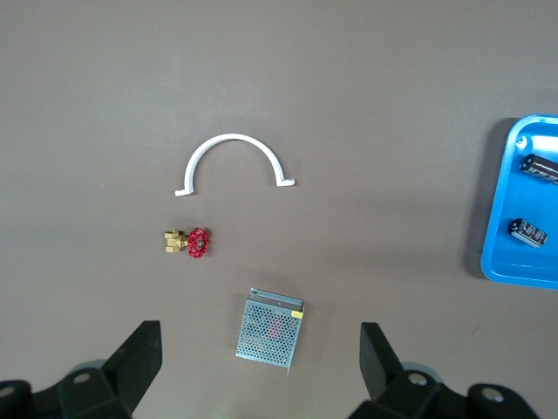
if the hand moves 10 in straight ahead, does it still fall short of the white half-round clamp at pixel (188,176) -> Yes
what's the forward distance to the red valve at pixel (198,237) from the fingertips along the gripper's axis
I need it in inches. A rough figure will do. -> About 16 in
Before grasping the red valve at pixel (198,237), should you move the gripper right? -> No
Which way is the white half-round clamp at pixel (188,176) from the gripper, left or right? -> Left
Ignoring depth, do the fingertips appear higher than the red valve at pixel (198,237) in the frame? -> No
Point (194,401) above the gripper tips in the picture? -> No
